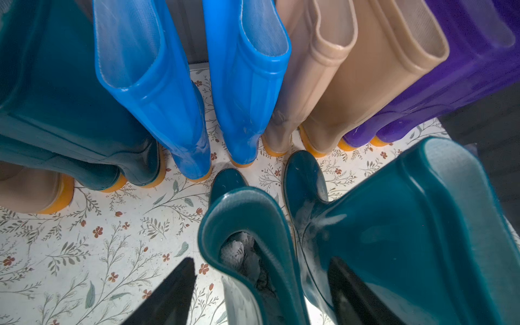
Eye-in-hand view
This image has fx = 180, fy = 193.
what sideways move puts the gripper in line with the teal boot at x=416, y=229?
right 4.0 inches
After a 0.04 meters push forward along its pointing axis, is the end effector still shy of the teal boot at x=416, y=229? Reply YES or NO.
NO
